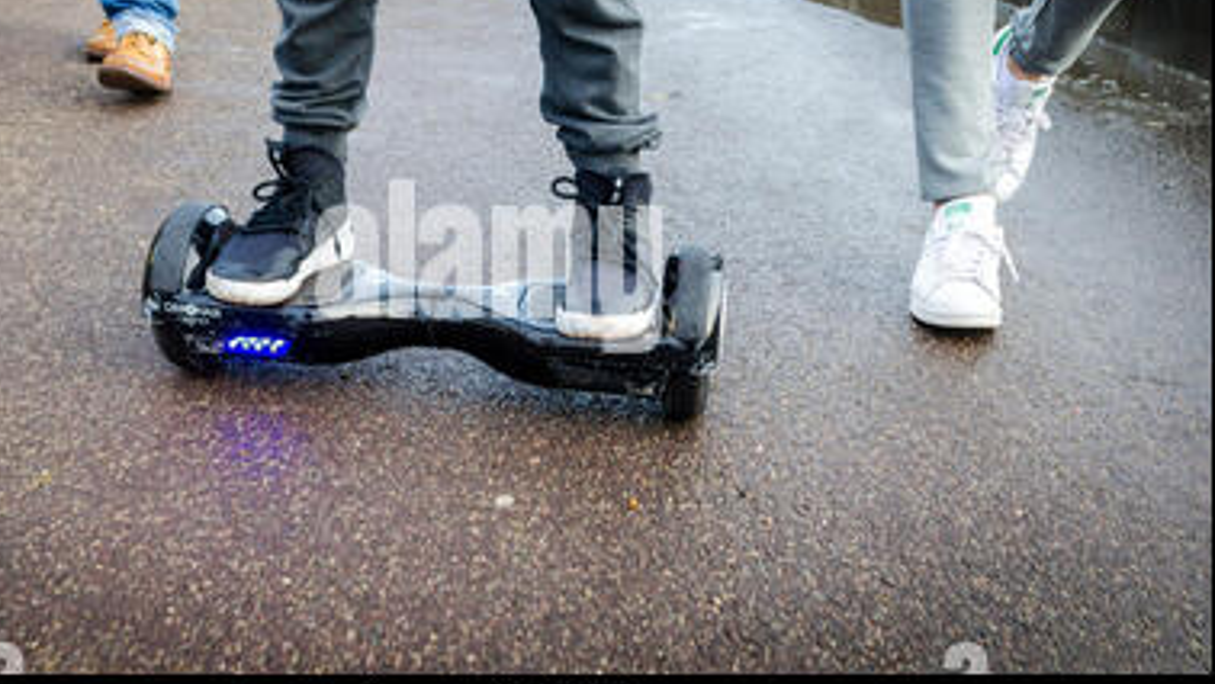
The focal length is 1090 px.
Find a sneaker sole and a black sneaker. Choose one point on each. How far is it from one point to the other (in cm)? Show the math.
Sneaker sole: at (287, 284), depth ~ 107.4 cm
Black sneaker: at (609, 258), depth ~ 106.8 cm
Offset in the image plane ~ 31.7 cm
Depth offset = 107.4 - 106.8 = 0.6 cm
Distance = sqrt(offset in the image plane**2 + depth offset**2) = sqrt(31.7**2 + 0.6**2) = 31.7 cm
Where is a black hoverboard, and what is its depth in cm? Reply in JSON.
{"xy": [432, 319], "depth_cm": 107.0}
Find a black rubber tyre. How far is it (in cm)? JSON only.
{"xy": [178, 274], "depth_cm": 107.5}
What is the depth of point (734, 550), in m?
0.93
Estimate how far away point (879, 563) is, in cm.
91.6
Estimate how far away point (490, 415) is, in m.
1.08
